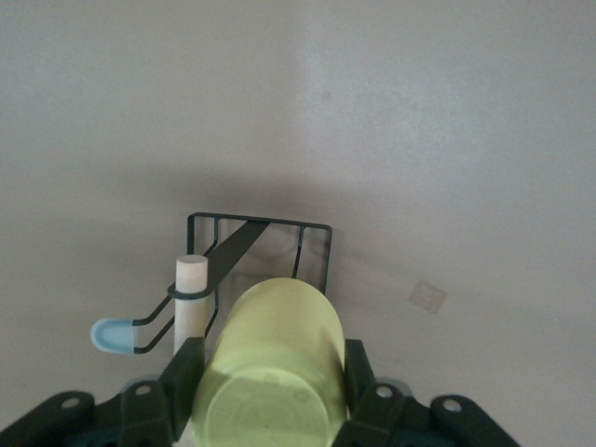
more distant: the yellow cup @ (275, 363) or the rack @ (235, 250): The rack.
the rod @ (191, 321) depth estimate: 16.1 centimeters.
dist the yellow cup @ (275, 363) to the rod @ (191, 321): 5.8 centimeters.
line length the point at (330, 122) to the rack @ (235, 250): 15.5 centimeters.
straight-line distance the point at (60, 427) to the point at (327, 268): 25.2 centimeters.
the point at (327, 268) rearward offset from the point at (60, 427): 23.5 centimeters.
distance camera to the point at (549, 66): 28.4 centimeters.
